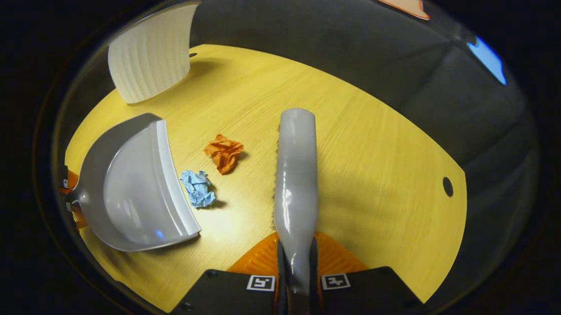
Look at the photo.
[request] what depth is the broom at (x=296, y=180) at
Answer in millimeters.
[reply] 116 mm
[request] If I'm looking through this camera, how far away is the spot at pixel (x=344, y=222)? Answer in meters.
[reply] 0.171 m
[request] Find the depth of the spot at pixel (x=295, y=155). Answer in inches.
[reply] 4.9 in
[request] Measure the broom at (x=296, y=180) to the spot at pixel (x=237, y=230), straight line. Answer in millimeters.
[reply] 94 mm
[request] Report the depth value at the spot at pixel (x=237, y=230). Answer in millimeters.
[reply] 152 mm
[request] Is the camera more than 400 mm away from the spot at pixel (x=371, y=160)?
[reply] Nope
